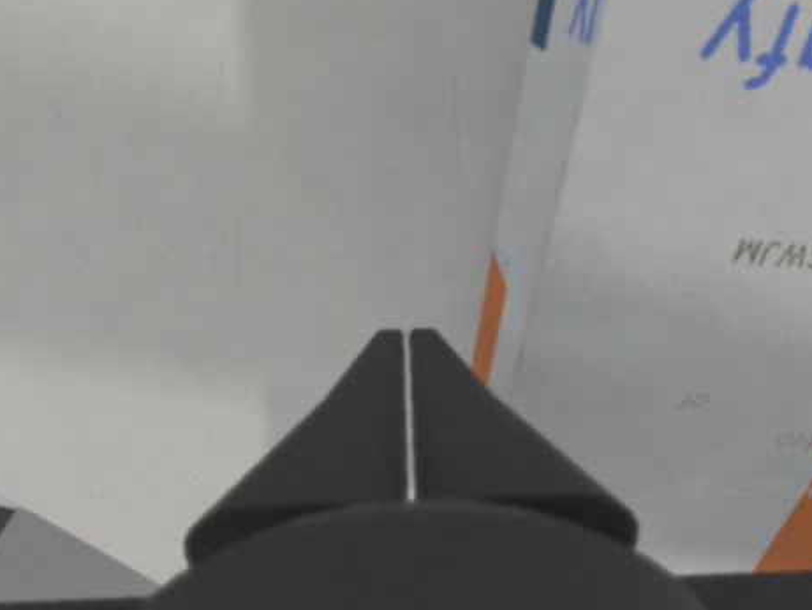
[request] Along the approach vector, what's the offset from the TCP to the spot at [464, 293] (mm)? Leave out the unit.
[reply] 34
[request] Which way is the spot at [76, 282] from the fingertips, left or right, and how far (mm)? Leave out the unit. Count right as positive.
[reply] -82
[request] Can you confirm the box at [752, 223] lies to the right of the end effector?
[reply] Yes
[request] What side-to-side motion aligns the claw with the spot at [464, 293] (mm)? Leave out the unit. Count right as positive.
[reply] 16
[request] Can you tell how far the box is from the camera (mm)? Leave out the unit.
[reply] 98
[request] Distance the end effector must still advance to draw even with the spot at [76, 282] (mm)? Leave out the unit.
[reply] 32
